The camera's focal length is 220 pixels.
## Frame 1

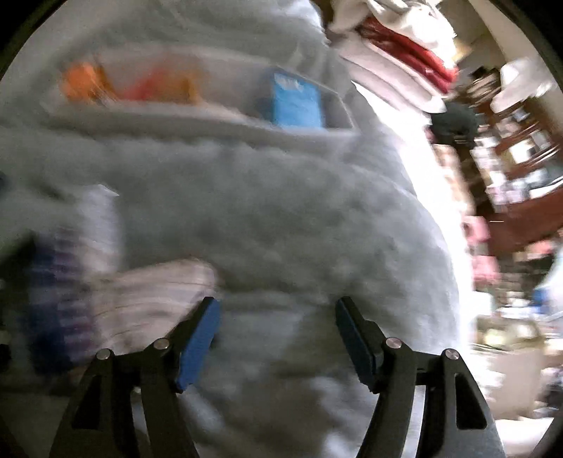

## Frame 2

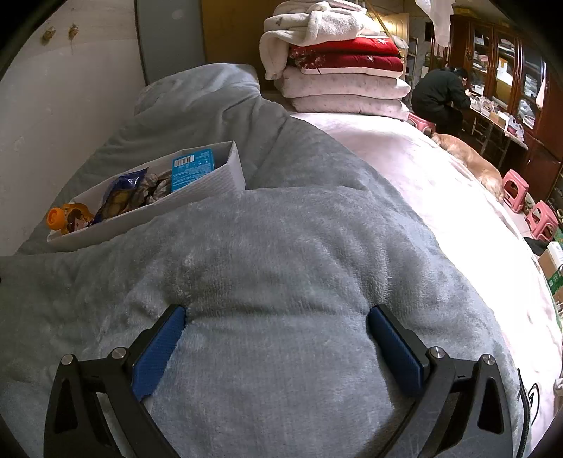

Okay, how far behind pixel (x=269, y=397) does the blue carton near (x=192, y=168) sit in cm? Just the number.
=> 19.5
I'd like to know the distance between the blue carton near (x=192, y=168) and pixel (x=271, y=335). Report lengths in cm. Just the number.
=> 24.5
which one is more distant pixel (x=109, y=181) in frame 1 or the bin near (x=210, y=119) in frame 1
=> bin near (x=210, y=119) in frame 1
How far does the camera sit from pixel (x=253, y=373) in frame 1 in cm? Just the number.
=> 8.2
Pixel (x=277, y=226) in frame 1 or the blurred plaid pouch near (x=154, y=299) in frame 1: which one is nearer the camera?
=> blurred plaid pouch near (x=154, y=299) in frame 1
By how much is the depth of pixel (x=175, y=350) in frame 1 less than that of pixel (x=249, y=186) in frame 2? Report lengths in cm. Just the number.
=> 26.5
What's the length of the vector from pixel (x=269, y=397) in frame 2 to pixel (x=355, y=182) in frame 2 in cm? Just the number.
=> 23.6
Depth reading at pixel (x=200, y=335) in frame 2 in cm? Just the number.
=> 9.0
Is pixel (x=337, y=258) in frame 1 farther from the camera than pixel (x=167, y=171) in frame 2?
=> No
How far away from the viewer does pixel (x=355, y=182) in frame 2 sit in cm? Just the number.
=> 23.8
